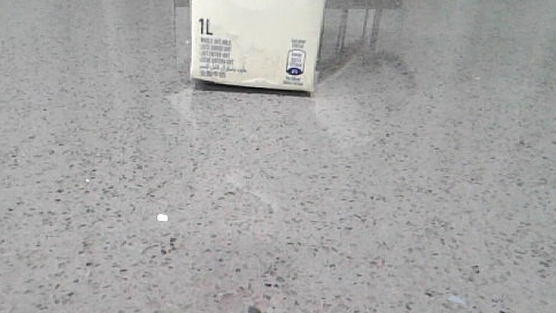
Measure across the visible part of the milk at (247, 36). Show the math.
True size ≈ 7.1 cm
Edges: (192, 36), (318, 36)
Apparent size = 318 - 192 = 126 px
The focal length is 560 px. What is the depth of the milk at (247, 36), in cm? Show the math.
Depth = focal length · true size / apparent size = 560 · 7.1 / 126 = 31.6 cm
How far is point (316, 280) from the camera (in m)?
0.200
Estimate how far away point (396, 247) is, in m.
0.217
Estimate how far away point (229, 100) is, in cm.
32.9
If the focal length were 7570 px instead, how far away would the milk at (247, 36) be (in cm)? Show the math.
Depth = focal length · true size / apparent size = 7570 · 7.1 / 126 = 426.6 cm
